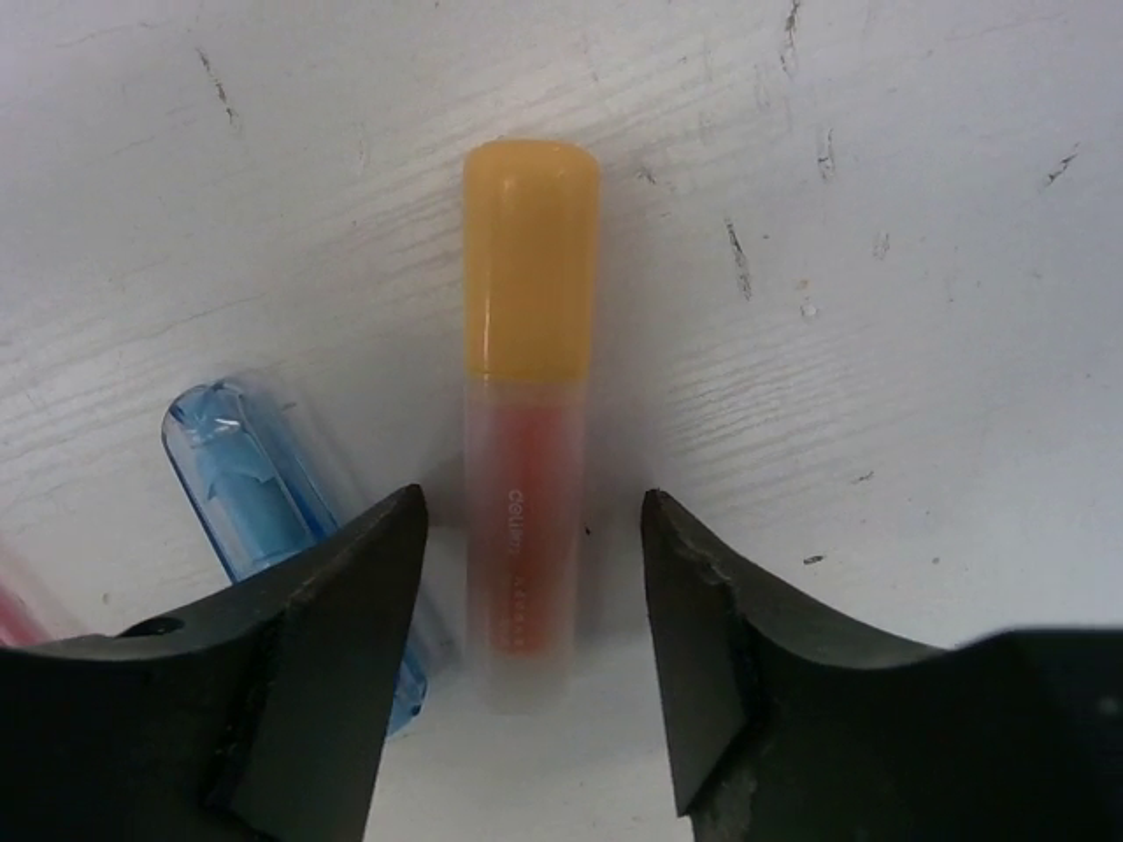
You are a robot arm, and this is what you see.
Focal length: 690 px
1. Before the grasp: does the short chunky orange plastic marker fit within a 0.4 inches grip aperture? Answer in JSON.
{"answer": false}
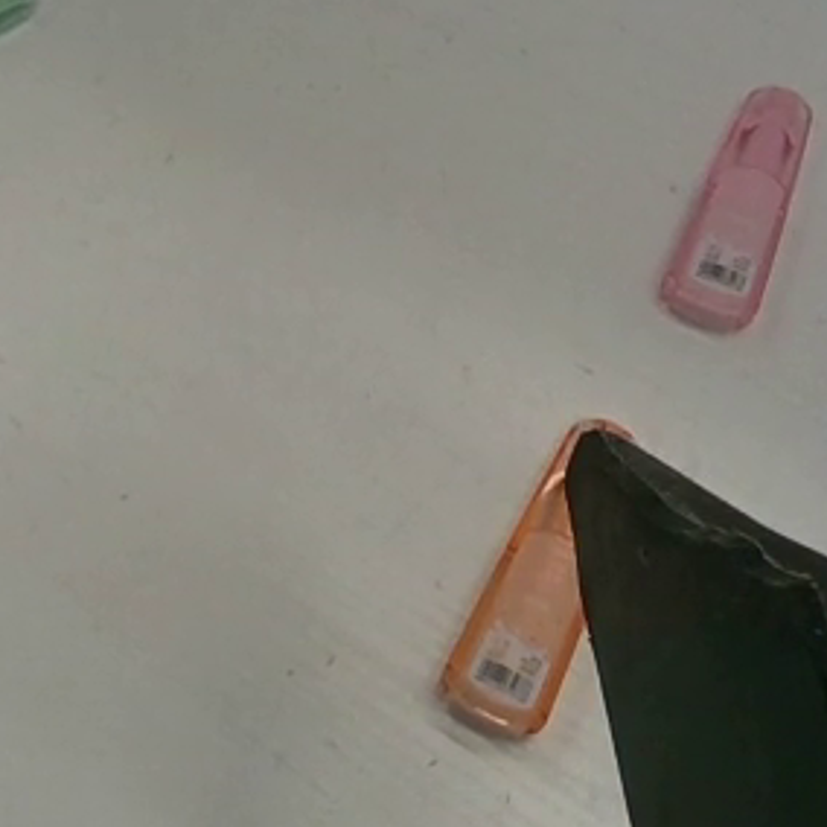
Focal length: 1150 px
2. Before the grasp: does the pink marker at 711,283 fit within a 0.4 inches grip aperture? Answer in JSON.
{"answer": false}
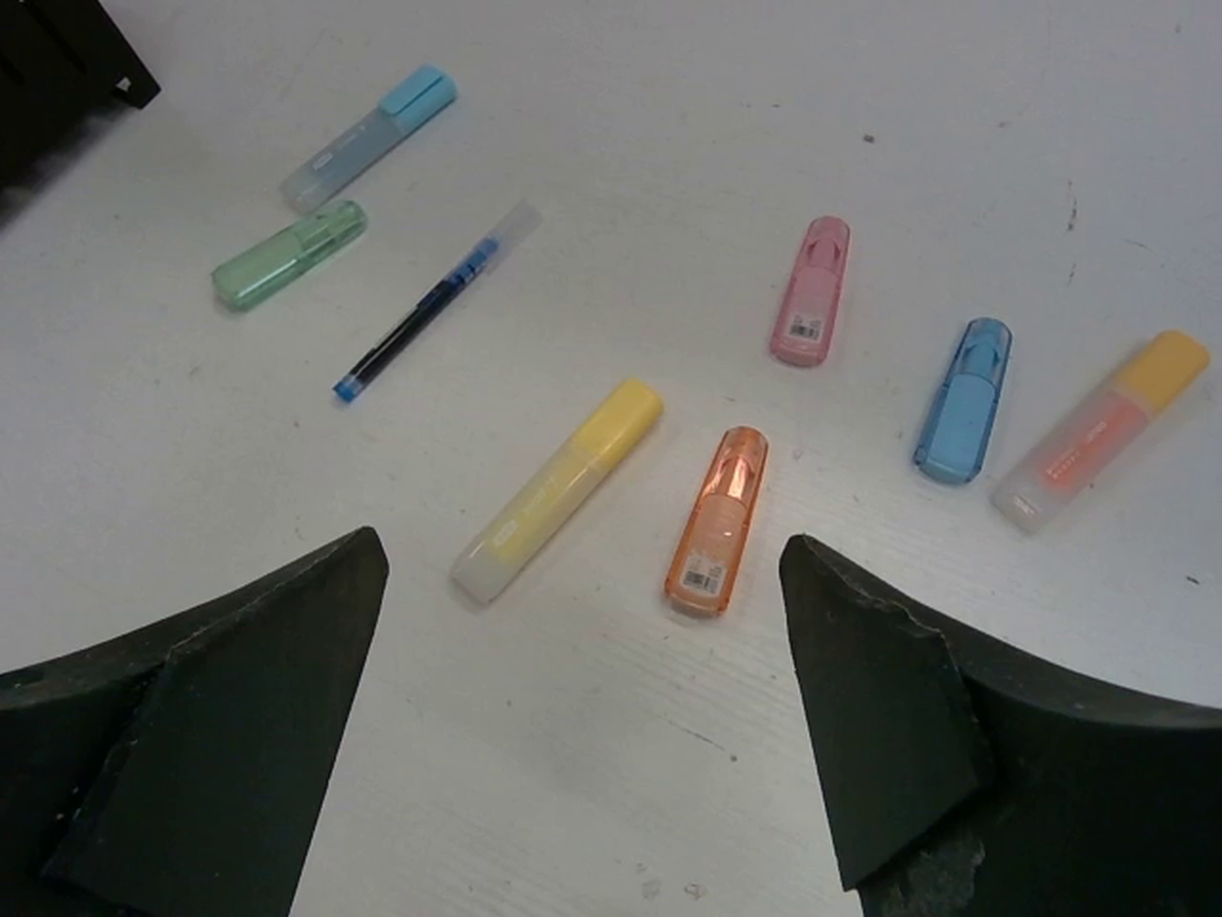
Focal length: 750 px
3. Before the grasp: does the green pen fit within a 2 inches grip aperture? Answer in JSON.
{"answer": true}
